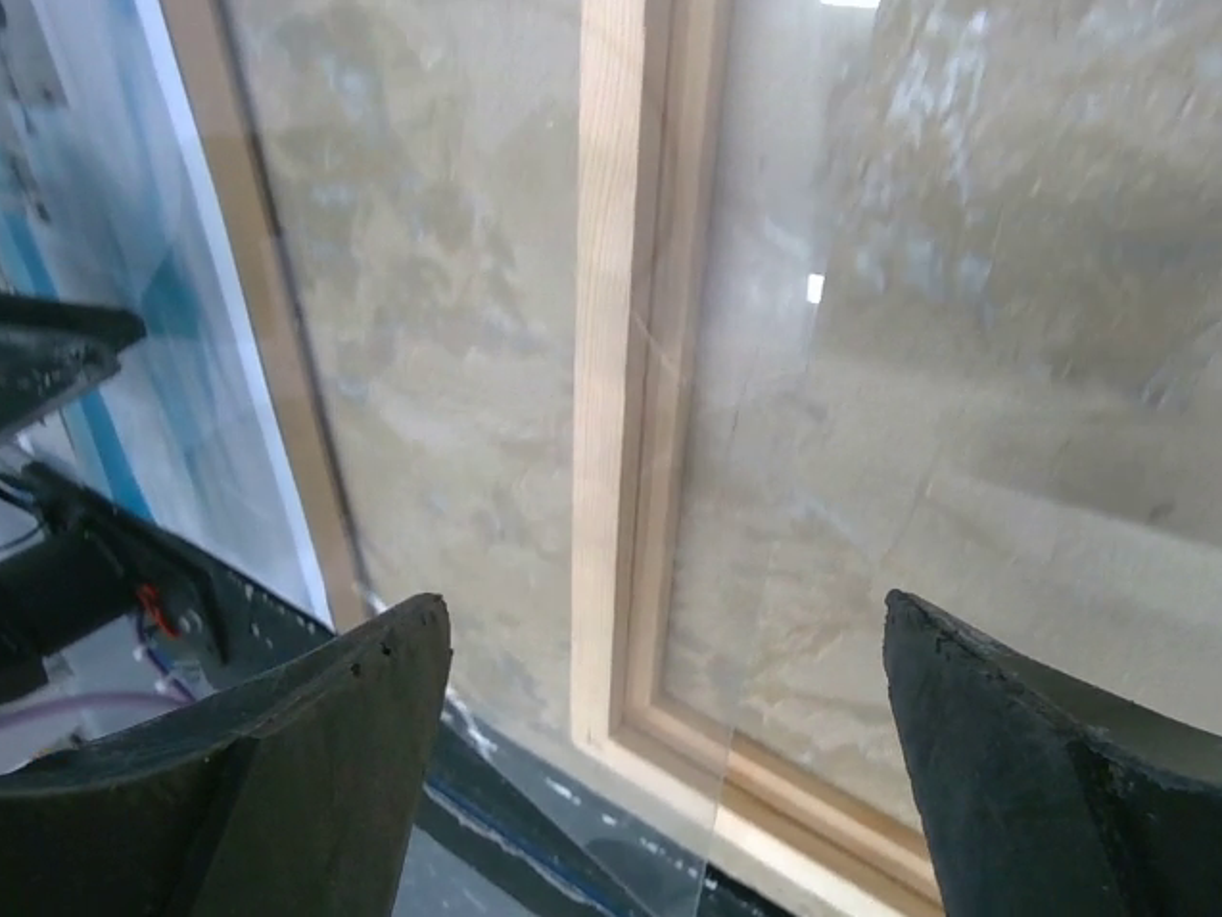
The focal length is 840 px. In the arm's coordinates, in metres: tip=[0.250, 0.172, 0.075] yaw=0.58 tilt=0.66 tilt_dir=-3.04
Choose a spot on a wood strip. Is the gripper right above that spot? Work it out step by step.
Wood strip: pixel (202, 45)
Spot straight below the gripper: (815, 470)
Error right in the picture ≈ -0.205 m
Error up in the picture ≈ 0.082 m
Picture right, in the arm's axes = (cos(yaw), sin(yaw)) = (cos(0.58), sin(0.58)) = (0.836, 0.548)
Picture up, in the arm's axes = (-sin(yaw), cos(yaw)) = (-0.548, 0.836)
Move = error right × picture right + error up × picture up = -0.205 × (0.836, 0.548) + 0.082 × (-0.548, 0.836) = (-0.216, -0.044) m
Target = tip + move = (0.250, 0.172) + (-0.216, -0.044) = (0.034, 0.128) m
Length of the move = √((-0.216)² + (-0.044)²) = 0.220 m
Lined up (within 0.02 m)? 0.220 ≥ 0.02, so no
